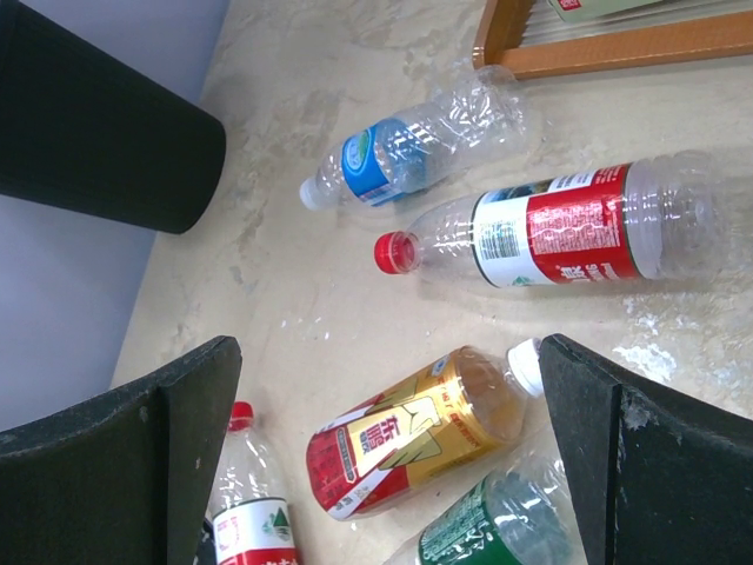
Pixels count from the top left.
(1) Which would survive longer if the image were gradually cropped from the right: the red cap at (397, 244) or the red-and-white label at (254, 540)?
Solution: The red-and-white label
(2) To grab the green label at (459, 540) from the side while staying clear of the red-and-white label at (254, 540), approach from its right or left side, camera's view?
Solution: Right
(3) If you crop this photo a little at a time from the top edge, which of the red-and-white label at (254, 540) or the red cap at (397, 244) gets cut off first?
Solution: The red cap
